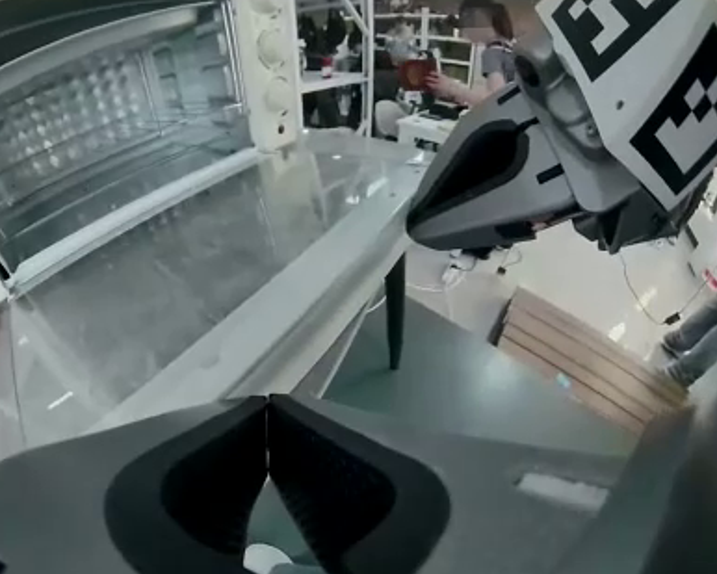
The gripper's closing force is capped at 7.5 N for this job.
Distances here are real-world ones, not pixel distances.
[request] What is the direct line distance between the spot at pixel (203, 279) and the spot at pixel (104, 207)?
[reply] roughly 18.2 centimetres
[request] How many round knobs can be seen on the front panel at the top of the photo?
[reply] Three
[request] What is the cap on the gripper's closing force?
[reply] 7.5 N
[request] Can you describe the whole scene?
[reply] A toaster oven stands with its glass door folded down, and dark gripper jaws are at the bottom of the view. Another gripper with black and white square markers reaches in from the upper right. Behind them is a busy room with shelves, a pale shiny floor and people in the background.
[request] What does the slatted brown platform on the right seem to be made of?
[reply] Wood
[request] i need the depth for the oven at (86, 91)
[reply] roughly 21.7 centimetres
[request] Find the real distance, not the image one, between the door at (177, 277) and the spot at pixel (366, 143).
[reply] roughly 34.8 centimetres
